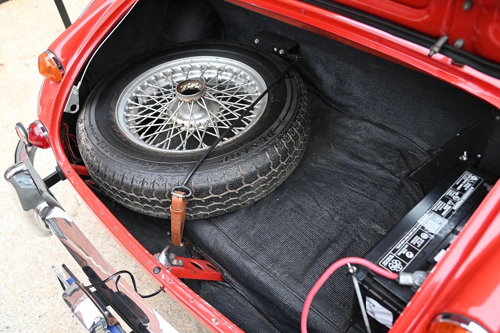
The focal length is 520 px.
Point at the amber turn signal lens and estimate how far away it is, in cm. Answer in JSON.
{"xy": [50, 66], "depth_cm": 109.5}
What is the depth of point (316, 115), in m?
1.314
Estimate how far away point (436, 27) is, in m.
0.868
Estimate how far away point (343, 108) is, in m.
1.310
